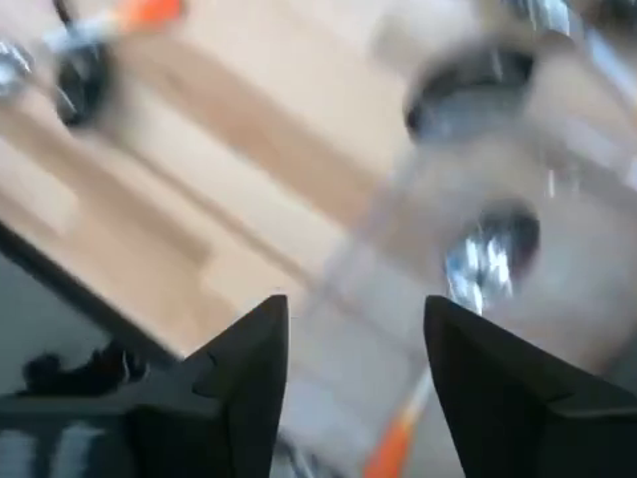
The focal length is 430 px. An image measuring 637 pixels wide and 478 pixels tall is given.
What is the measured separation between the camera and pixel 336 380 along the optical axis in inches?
10.71

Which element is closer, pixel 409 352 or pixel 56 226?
pixel 409 352

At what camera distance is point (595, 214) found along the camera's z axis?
0.765 feet

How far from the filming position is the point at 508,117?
234mm

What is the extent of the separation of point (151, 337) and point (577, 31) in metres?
0.314

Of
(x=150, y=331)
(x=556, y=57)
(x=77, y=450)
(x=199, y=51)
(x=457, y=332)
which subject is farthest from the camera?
(x=150, y=331)

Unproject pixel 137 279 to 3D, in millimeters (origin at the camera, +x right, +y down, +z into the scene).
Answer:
(-123, 27, 289)

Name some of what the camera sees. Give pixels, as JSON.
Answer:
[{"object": "clear bin", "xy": [524, 267]}]

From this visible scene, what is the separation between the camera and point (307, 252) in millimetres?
265

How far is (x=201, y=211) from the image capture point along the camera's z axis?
0.899ft

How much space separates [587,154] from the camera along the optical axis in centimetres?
23.0

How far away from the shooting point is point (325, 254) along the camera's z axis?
26.3 centimetres

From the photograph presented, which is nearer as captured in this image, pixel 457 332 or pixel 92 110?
pixel 457 332

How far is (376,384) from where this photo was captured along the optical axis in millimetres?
267

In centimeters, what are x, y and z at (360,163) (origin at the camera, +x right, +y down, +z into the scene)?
(2.4, -4.4, 25.2)

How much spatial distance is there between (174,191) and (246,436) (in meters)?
0.232

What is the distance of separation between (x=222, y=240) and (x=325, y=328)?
86 millimetres

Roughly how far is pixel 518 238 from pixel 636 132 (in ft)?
0.263
